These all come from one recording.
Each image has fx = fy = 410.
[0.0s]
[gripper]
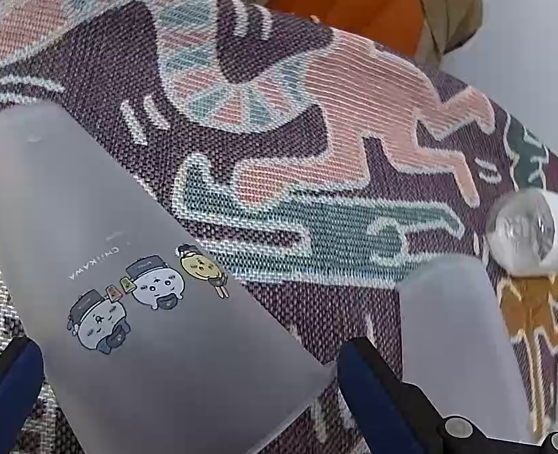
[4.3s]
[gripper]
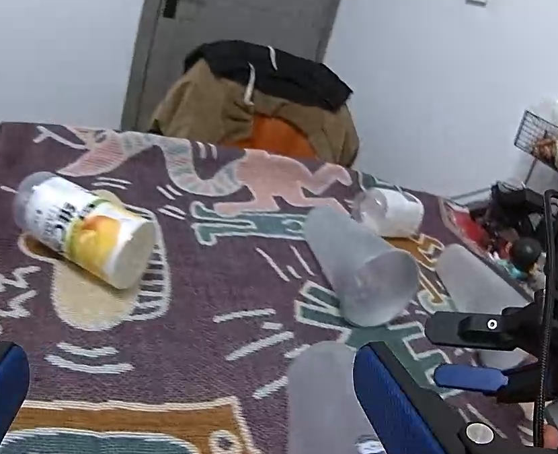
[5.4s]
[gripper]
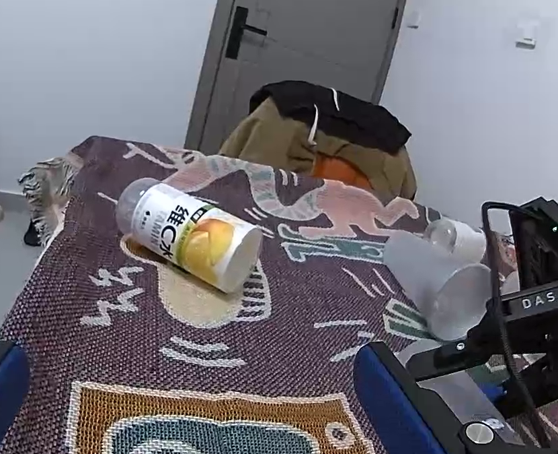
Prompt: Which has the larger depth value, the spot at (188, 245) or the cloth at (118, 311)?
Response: The spot at (188, 245).

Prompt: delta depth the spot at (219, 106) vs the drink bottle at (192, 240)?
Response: 146 cm.

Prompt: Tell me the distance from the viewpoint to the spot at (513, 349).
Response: 22 cm.

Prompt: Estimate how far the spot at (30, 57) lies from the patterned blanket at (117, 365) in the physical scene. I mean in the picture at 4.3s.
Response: 167 cm.

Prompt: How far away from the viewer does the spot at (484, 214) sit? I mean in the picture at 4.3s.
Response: 81 cm.

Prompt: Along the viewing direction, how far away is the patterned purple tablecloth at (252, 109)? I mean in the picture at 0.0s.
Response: 26 cm.

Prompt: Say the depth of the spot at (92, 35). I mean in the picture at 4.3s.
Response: 147 cm.

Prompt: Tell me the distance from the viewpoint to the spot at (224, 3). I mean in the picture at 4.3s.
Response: 162 cm.

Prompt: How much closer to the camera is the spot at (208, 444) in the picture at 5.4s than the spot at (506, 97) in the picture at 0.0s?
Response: 81 cm.

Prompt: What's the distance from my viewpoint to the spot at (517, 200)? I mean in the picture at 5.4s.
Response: 119 cm.

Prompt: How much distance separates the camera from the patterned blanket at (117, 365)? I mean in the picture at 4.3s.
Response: 26 cm.

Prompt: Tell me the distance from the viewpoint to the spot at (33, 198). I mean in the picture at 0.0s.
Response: 14 cm.

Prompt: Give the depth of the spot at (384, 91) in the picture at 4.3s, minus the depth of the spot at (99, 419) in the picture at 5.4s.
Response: 137 cm.

